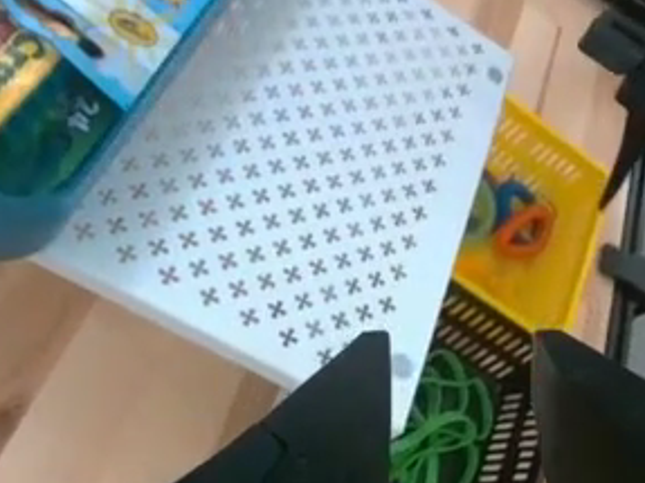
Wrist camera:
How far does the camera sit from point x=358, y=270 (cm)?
29.8
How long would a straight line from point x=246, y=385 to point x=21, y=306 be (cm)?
12.0
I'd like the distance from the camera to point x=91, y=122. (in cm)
26.8
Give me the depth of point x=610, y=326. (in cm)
52.7
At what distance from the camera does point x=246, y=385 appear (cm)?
40.7
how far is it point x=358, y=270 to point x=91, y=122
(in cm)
11.5
